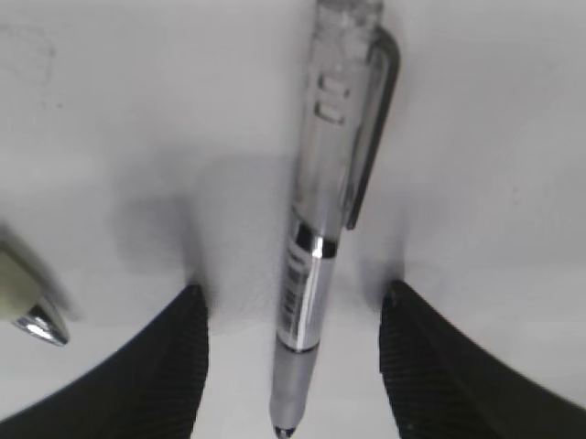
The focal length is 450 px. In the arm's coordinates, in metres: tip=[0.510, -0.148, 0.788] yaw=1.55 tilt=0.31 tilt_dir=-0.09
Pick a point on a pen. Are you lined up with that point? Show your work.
Pen: at (352, 69)
Where the gripper would land: (290, 296)
Gap right in the image ~ 0.010 m
Gap up in the image ~ 0.068 m
Image right, in the arm's axes = (cos(yaw), sin(yaw)) = (cos(1.55), sin(1.55)) = (0.021, 1.000)
Image up, in the arm's axes = (-sin(yaw), cos(yaw)) = (-1.000, 0.021)
Move = gap right * image right + gap up * image up = 0.010 * (0.021, 1.000) + 0.068 * (-1.000, 0.021) = (-0.068, 0.011) m
Target = tip + move = (0.510, -0.148) + (-0.068, 0.011) = (0.442, -0.137) m
Distance to move = sqrt((-0.068)**2 + 0.011**2) = 0.069 m
Lined up (within 0.02 m)? 0.069 >= 0.02, so no
